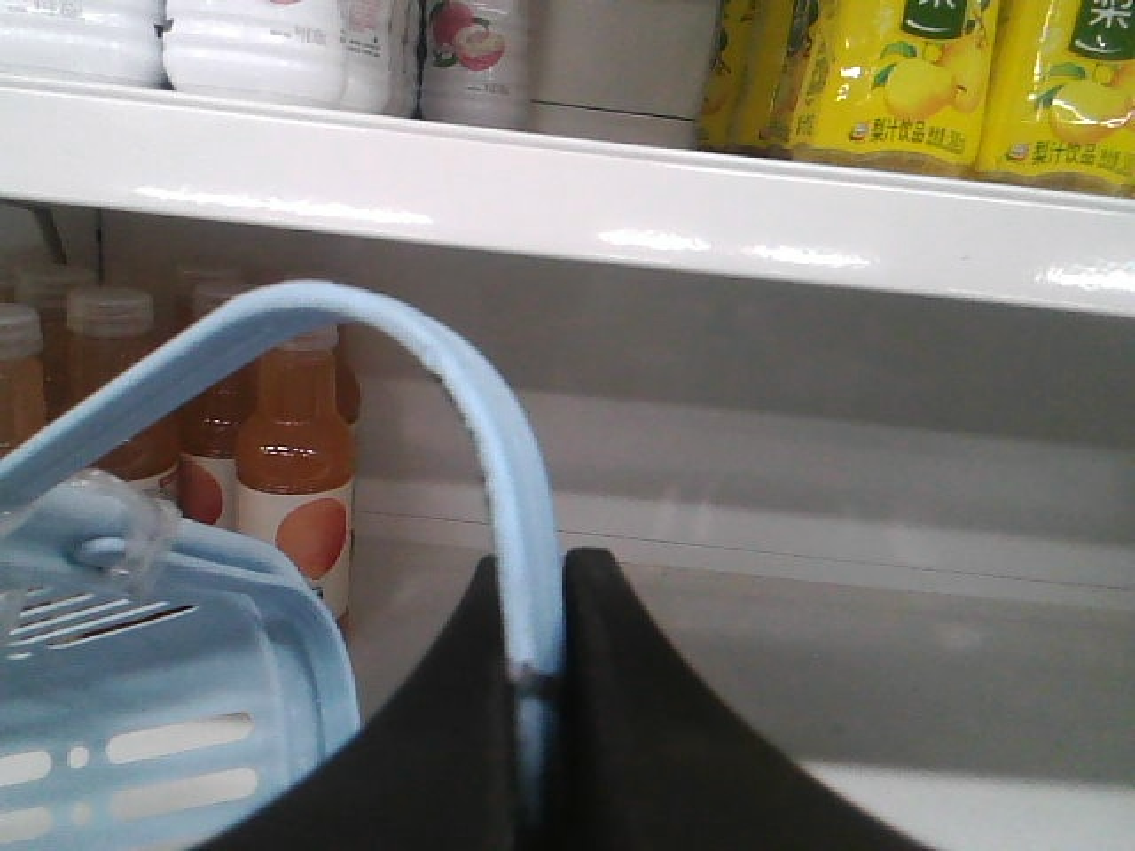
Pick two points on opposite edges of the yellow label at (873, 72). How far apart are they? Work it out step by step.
Actual span ≈ 6.7 cm
Edge pixels: (809, 66), (987, 85)
Span in pixels = √((987 − 809)² + (85 − 66)²) = 179 px
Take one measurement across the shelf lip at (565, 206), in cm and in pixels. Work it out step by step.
Actual span ≈ 3.1 cm
Edge pixels: (560, 257), (573, 139)
Span in pixels = √((573 − 560)² + (257 − 139)²) = 119 px
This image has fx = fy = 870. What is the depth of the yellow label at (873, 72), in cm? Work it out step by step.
Distance from the camera = focal length × actual span / span in pixels = 870 × 6.7 / 179 = 32.6 cm
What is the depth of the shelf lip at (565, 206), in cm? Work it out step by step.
Distance from the camera = focal length × actual span / span in pixels = 870 × 3.1 / 119 = 22.7 cm
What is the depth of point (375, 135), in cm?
23.3
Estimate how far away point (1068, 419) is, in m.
0.628
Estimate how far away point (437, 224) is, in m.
0.237
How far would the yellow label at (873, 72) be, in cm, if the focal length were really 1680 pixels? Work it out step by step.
Distance from the camera = focal length × actual span / span in pixels = 1680 × 6.7 / 179 = 62.9 cm
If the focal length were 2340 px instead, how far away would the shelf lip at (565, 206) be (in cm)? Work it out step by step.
Distance from the camera = focal length × actual span / span in pixels = 2340 × 3.1 / 119 = 61.0 cm
